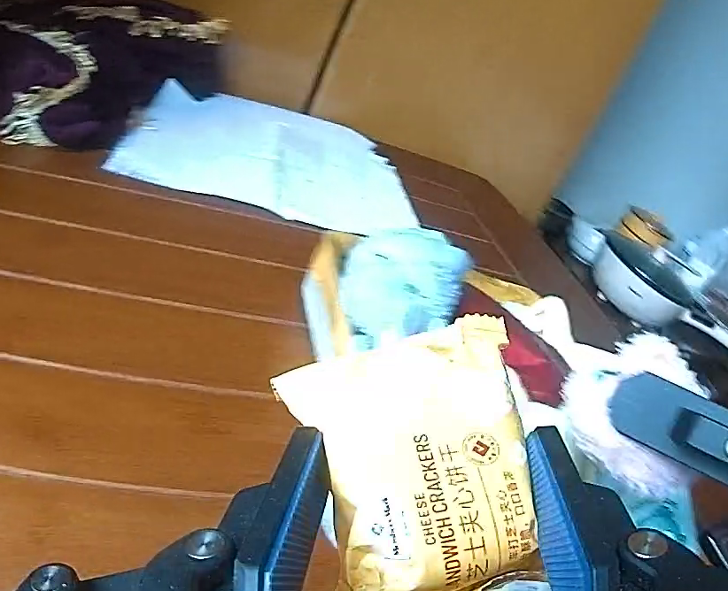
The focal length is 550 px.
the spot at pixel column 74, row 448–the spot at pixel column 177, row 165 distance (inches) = 11.7
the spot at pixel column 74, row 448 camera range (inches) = 8.1
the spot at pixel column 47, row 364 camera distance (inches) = 9.2
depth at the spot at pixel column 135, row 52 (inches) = 18.7
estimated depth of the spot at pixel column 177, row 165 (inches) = 17.4
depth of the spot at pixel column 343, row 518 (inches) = 4.0
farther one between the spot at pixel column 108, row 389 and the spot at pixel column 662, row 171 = spot at pixel column 662, row 171
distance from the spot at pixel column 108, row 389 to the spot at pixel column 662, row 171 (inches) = 68.7
